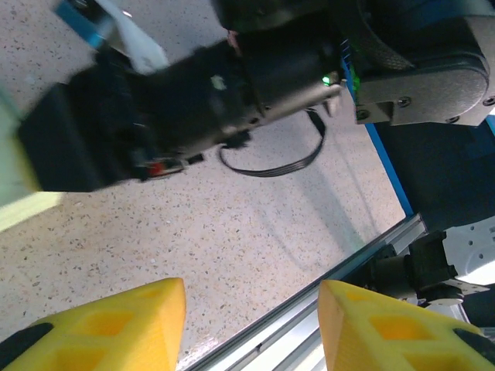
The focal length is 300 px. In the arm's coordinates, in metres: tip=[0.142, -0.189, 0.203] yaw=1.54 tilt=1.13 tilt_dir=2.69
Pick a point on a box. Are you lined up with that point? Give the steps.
Box: pixel (11, 185)
Going straight down, the gripper lands at: (84, 323)
Gap right in the image ≈ -0.072 m
Gap up in the image ≈ 0.060 m
Image right, in the arm's axes = (cos(yaw), sin(yaw)) = (cos(1.54), sin(1.54)) = (0.031, 1.000)
Image up, in the arm's axes = (-sin(yaw), cos(yaw)) = (-1.000, 0.031)
Move = gap right × image right + gap up × image up = -0.072 × (0.031, 1.000) + 0.060 × (-1.000, 0.031) = (-0.062, -0.070) m
Goal = tip + move = (0.142, -0.189) + (-0.062, -0.070) = (0.080, -0.259) m
Distance to move = √((-0.062)² + (-0.070)²) = 0.094 m
Lined up (within 0.02 m)? 0.094 ≥ 0.02, so no
